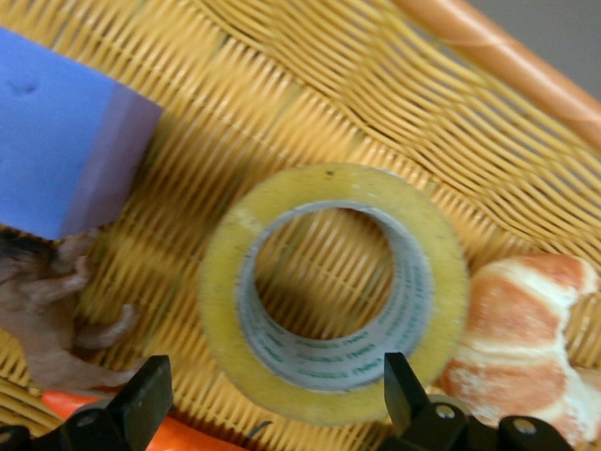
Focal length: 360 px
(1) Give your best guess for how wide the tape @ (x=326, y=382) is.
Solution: The tape @ (x=326, y=382) is approximately 4.3in in width.
